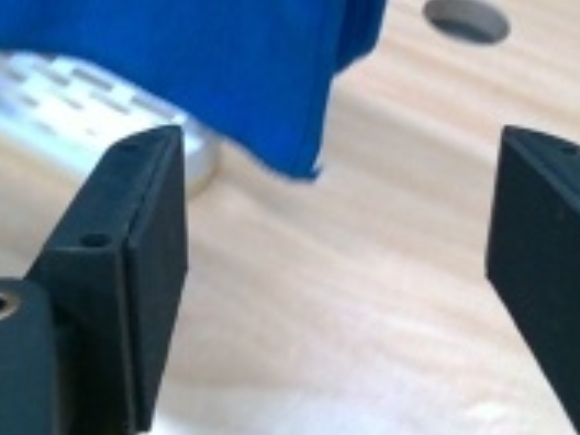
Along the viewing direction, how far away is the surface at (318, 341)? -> Around 249 millimeters.
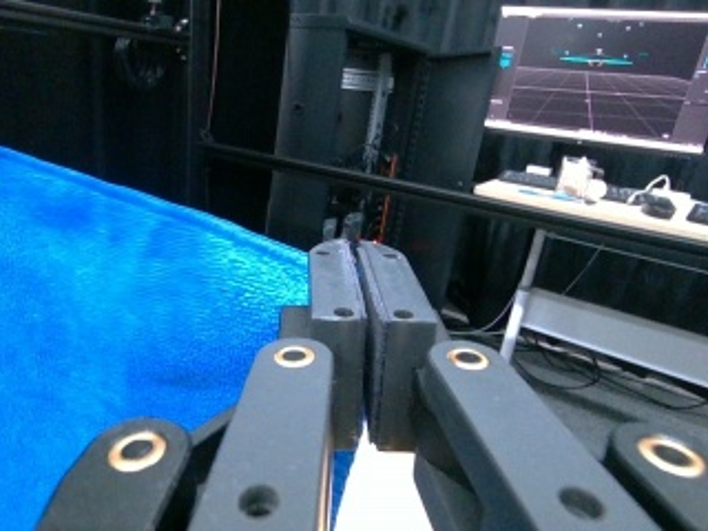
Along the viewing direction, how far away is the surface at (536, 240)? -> Around 1559 millimeters.
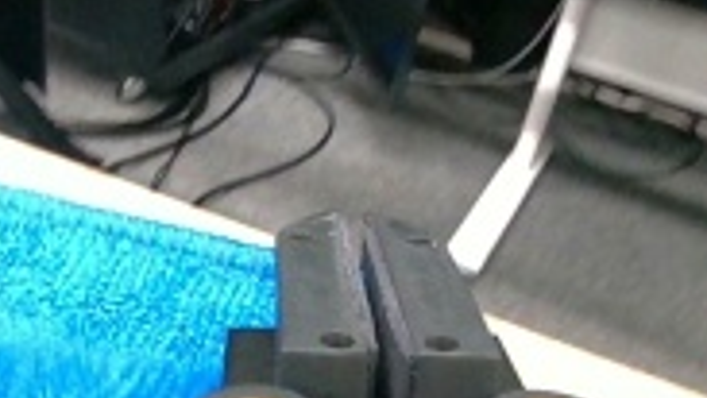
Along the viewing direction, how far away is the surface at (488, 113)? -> Around 1839 millimeters.
